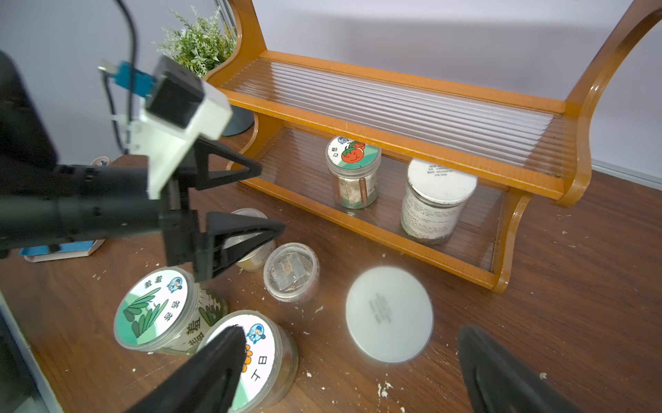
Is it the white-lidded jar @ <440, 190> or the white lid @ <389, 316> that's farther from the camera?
The white-lidded jar is deeper.
